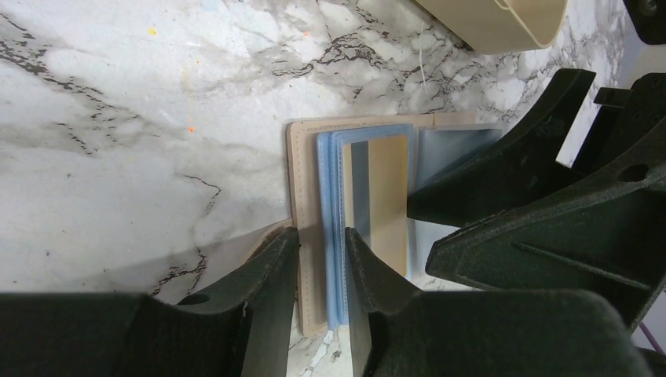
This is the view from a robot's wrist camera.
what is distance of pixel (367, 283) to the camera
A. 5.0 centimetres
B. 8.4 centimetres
B
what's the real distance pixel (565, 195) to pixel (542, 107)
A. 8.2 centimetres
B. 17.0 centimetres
A
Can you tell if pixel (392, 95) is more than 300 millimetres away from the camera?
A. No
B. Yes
A
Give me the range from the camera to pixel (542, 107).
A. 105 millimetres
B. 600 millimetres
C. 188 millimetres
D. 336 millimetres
C
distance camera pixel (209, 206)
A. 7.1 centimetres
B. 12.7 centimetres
B
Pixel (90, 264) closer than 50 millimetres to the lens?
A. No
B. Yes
A
